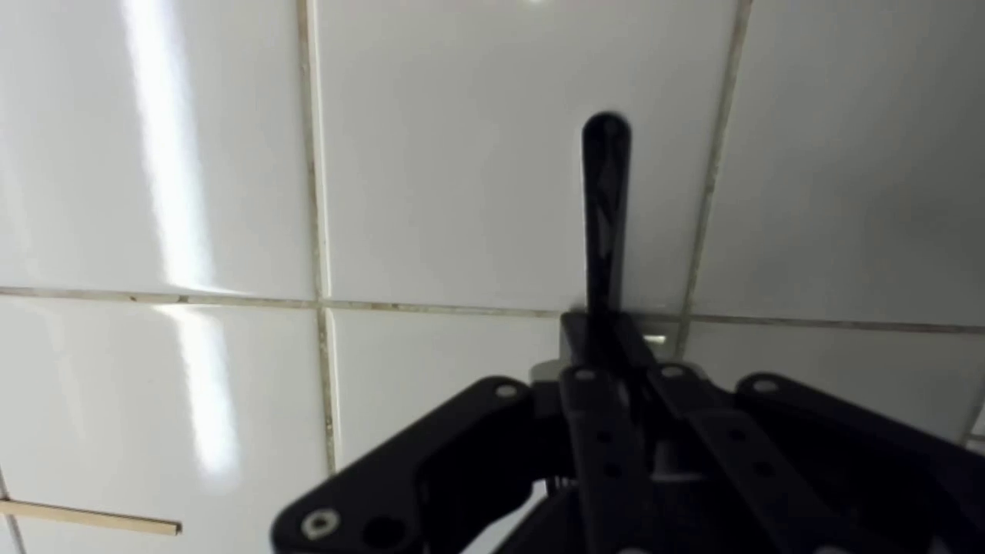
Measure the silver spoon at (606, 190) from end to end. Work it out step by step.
Physical size ≈ 5.6 cm
Edge pixels: (606, 111), (606, 312)
Apparent size = 312 − 111 = 201 px
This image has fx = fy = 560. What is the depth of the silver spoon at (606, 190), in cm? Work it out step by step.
Depth = focal length × physical size / apparent size = 560 × 5.6 / 201 = 15.6 cm
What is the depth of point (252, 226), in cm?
16.1
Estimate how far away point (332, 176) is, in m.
0.155
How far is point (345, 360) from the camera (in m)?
0.175
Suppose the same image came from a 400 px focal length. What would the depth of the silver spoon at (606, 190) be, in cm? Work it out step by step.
Depth = focal length × physical size / apparent size = 400 × 5.6 / 201 = 11.1 cm
